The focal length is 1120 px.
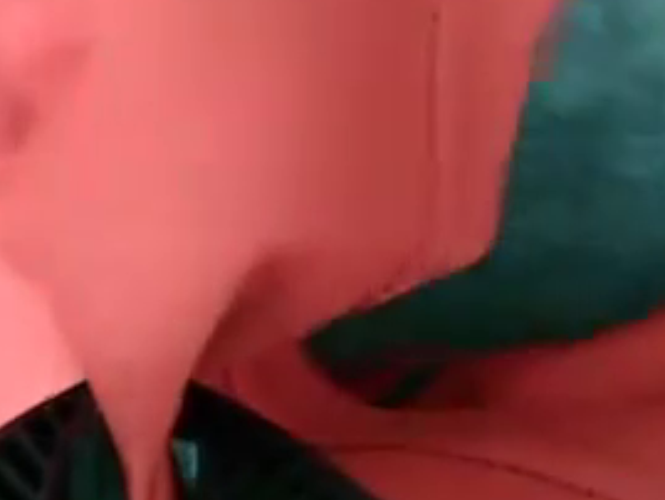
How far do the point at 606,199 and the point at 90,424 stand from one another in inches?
4.15

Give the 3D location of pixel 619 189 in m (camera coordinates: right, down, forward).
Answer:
(0.046, -0.010, 0.192)

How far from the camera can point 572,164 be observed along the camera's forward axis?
0.188 m

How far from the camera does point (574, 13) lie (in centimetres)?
17.2

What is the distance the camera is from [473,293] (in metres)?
0.201

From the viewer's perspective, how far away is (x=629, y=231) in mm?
197

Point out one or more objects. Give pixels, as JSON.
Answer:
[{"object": "red shirt", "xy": [263, 179]}]

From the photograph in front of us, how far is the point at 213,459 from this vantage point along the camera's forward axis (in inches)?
4.57

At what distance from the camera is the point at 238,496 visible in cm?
10.9

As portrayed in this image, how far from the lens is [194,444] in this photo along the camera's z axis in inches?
4.77

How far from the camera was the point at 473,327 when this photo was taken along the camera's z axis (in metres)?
0.205

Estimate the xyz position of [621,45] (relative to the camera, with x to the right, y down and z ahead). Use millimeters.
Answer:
(43, -31, 176)
